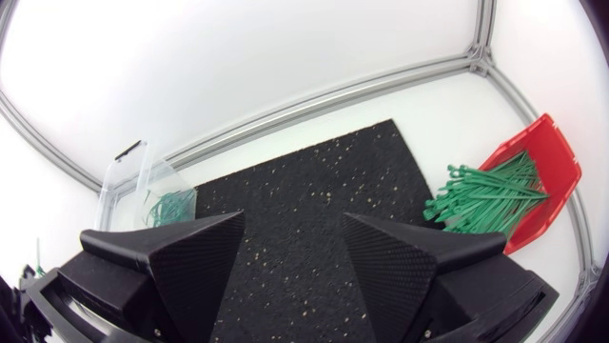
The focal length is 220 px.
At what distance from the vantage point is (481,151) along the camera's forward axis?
0.313 m

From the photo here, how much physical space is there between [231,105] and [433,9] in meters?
0.521

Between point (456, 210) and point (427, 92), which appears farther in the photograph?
point (427, 92)

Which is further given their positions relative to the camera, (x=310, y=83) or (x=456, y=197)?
(x=310, y=83)

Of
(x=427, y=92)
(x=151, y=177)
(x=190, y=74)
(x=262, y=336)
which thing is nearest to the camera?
(x=262, y=336)

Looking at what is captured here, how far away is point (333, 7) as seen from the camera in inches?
12.64

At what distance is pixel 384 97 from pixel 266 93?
0.890ft

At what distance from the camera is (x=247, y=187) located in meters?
0.430

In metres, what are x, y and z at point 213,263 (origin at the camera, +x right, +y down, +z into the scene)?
(-0.033, 0.041, 0.075)

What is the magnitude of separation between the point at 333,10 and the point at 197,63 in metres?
0.280

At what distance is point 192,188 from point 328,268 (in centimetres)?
34.2

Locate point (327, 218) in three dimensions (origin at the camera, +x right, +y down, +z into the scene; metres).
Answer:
(0.053, 0.096, 0.347)

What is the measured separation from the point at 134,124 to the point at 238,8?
38.4 centimetres

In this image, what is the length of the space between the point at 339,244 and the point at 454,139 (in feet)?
1.003

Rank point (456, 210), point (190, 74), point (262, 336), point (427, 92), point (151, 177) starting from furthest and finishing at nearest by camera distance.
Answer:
point (427, 92), point (190, 74), point (151, 177), point (262, 336), point (456, 210)

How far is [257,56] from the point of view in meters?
0.386

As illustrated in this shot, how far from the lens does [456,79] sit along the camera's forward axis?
1.373 ft

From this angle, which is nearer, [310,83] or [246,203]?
[246,203]

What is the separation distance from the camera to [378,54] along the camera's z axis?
0.417 metres

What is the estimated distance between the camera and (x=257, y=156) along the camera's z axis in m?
0.481

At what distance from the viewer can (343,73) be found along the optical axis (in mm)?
453

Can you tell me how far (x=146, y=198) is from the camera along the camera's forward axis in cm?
29.1

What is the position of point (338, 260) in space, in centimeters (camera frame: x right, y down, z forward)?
(6.6, 15.5, 30.6)
